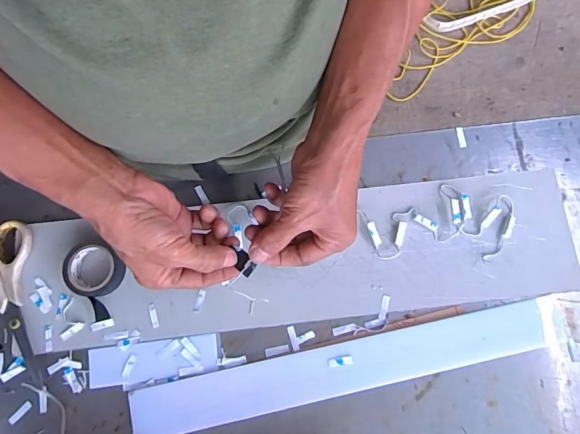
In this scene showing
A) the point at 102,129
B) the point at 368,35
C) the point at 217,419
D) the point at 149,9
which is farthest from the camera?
the point at 217,419

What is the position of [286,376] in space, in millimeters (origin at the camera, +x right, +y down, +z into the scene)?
(-4, 165, 408)

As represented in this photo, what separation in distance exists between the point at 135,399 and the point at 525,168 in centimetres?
49.8

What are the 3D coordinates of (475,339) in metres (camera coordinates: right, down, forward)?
(0.195, 0.129, 0.415)

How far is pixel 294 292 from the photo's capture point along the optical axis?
0.426 meters

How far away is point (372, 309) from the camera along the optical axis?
1.380 ft

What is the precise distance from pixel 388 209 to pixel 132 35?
12.27 inches

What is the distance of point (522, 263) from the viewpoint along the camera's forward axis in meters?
0.430

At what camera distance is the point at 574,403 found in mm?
409

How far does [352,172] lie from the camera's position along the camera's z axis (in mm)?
315

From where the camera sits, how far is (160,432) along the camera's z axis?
1.308ft

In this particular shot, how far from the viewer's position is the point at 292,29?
25.2cm

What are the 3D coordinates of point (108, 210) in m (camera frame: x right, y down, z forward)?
(-0.136, -0.005, 0.298)

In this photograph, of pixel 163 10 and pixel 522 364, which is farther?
pixel 522 364

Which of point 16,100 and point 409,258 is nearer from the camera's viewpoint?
point 16,100

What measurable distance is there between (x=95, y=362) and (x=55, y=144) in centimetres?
23.9

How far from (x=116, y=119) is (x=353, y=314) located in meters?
0.295

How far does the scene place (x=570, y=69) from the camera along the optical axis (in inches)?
52.83

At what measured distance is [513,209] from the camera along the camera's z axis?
441 millimetres

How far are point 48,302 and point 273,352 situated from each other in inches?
9.61

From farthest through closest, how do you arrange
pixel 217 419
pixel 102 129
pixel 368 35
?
1. pixel 217 419
2. pixel 368 35
3. pixel 102 129

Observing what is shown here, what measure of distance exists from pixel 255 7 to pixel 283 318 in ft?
0.983

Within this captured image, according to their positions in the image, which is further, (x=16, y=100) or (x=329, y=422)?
(x=329, y=422)
